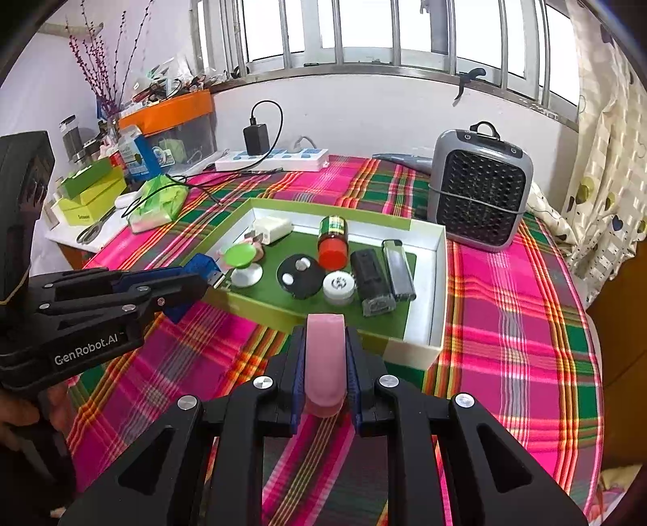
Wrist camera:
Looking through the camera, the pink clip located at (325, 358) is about 10.2 cm away.
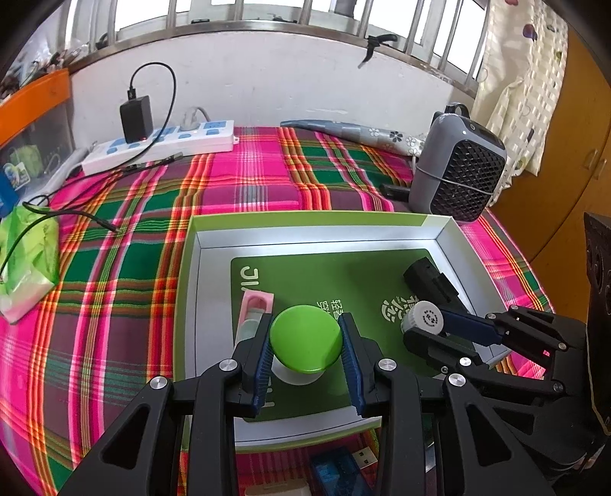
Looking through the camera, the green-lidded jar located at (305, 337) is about 9.9 cm away.
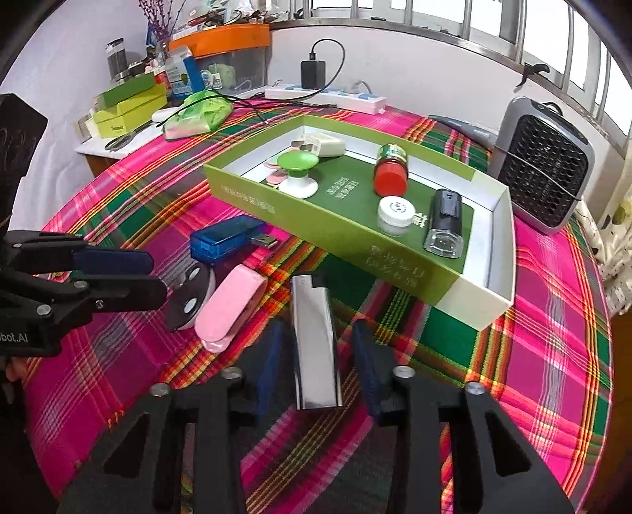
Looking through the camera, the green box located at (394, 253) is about 12.5 cm away.
